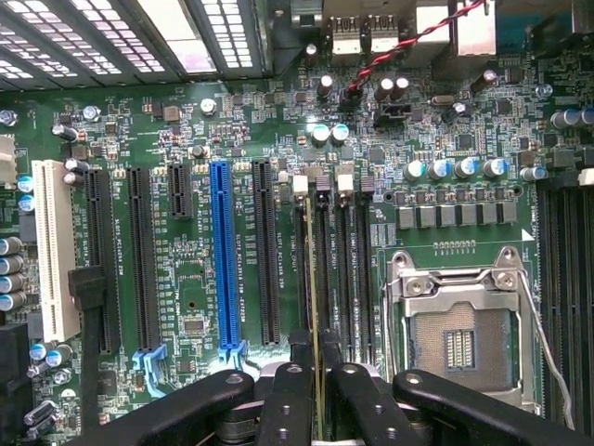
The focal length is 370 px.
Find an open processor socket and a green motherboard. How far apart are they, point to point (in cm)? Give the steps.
Open processor socket: at (460, 338), depth ≈ 18.6 cm
Green motherboard: at (437, 186), depth ≈ 18.6 cm
Offset across the image ≈ 7.9 cm
Depth offset = 18.6 − 18.6 = 0.0 cm
Straight-line distance = √(offset across the image² + depth offset²) = √(7.9² + 0.0²) = 7.9 cm
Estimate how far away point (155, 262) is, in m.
0.185
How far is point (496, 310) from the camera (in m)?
0.185
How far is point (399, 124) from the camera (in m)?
0.186
